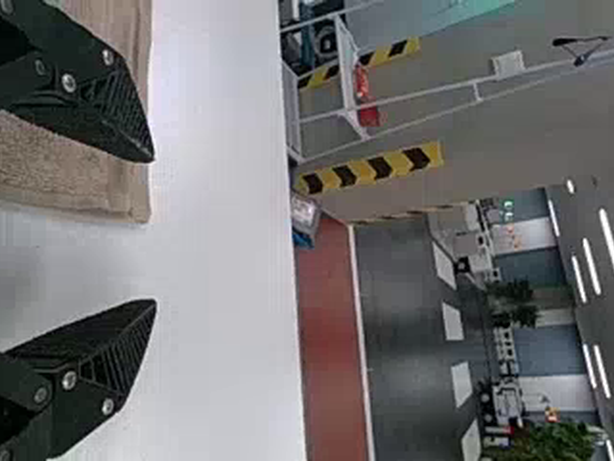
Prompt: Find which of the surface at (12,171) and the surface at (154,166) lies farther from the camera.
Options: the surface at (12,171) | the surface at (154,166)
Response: the surface at (154,166)

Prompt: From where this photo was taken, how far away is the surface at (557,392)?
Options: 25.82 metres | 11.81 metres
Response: 11.81 metres

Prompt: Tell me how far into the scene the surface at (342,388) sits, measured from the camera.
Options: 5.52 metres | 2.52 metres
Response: 2.52 metres

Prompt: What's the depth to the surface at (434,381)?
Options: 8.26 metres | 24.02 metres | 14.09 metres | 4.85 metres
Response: 4.85 metres

